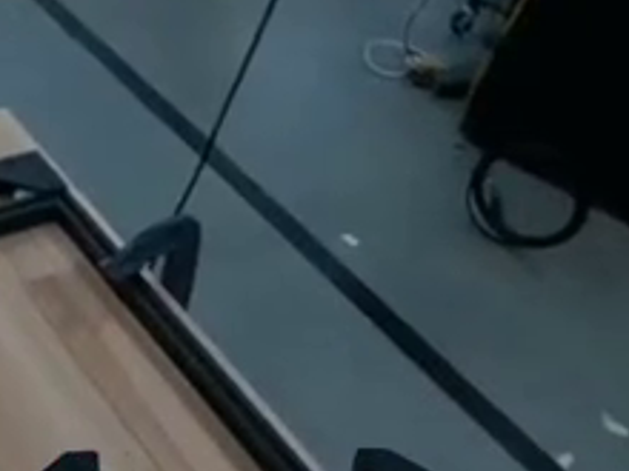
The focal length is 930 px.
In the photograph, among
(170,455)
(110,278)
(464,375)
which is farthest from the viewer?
(464,375)

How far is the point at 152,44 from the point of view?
2931mm

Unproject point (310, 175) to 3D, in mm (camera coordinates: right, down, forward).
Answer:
(-22, -155, 2543)

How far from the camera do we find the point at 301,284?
7.156 ft

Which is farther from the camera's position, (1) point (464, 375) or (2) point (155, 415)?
(1) point (464, 375)

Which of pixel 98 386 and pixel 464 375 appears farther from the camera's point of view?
pixel 464 375

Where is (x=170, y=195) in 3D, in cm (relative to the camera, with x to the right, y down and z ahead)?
(-36.5, -10.0, 233.3)

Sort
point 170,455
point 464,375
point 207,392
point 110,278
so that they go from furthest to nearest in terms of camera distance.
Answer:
point 464,375, point 110,278, point 207,392, point 170,455

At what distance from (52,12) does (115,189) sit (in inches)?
36.91

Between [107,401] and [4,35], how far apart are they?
235.2cm

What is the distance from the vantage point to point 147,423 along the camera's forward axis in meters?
0.665

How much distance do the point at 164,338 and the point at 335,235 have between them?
64.49 inches

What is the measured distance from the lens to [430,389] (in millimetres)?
2017

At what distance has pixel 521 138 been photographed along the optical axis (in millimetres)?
2665

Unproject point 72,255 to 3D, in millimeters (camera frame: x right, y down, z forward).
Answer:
(-209, 16, 788)

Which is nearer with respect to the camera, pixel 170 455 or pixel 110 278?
pixel 170 455

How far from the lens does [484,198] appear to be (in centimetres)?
255.7

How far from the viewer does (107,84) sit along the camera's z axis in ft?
8.814

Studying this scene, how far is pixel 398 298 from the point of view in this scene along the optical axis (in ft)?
7.299

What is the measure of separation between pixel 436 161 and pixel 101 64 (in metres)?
1.008

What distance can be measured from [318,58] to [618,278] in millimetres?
1162

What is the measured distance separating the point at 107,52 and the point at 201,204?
2.503 ft

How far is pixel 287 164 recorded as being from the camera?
2568mm
